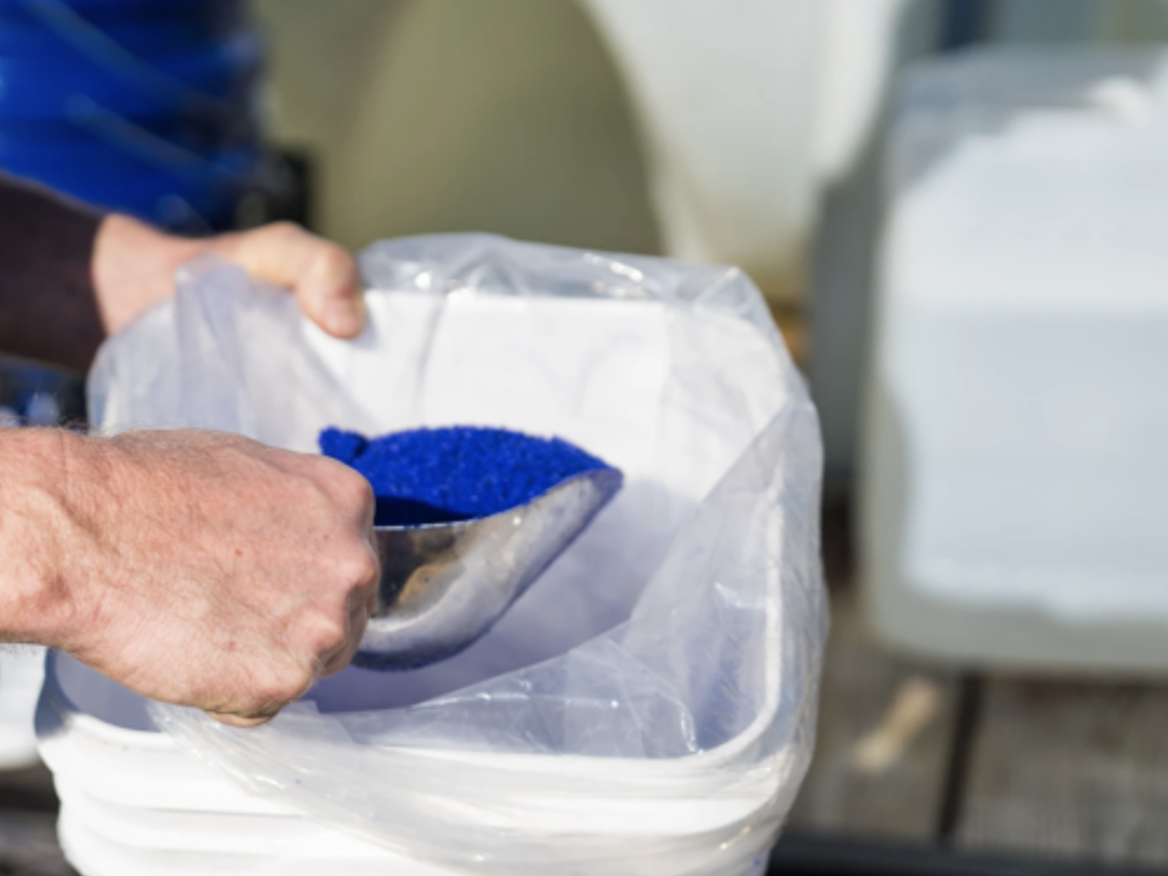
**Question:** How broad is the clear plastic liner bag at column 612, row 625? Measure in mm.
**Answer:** 287 millimetres

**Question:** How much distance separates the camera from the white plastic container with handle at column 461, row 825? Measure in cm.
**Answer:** 100.6 centimetres

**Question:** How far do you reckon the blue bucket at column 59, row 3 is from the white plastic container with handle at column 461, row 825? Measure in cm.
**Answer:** 103.2 centimetres

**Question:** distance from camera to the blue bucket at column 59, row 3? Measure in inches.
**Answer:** 75.5 inches

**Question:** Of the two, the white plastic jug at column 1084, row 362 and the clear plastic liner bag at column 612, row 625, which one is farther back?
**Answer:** the white plastic jug

